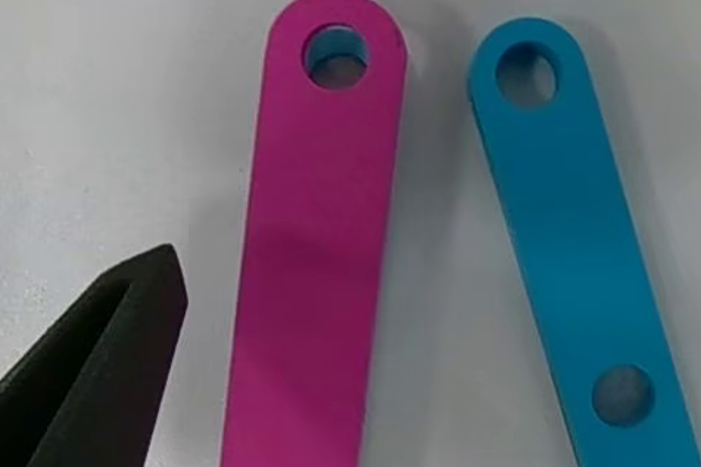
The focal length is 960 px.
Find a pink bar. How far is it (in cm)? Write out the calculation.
Pixel: (324, 127)
Opposite edges: (229, 400), (365, 416)
Size in pixels = sqrt((365 - 229)**2 + (416 - 400)**2) = 137 px
True size ~ 2.0 cm
Depth = focal length * true size / size in pixels = 960 * 2.0 / 137 = 14.0 cm
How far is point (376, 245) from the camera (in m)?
0.137
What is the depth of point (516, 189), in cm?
14.3
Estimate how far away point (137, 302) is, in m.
0.110
